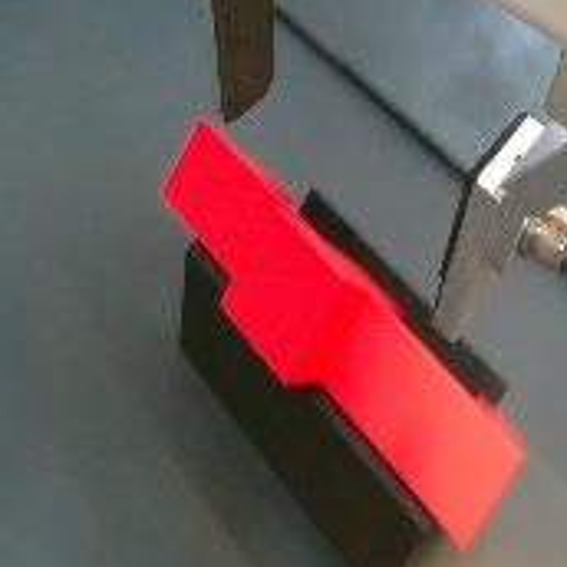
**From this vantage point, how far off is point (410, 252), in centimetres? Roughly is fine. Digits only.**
32

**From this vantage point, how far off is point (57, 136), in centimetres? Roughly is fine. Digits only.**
30

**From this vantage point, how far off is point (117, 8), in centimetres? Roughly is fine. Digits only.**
40

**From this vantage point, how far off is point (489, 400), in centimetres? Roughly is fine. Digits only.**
22

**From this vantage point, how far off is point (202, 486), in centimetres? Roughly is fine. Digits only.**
21

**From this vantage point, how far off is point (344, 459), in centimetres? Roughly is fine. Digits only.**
18

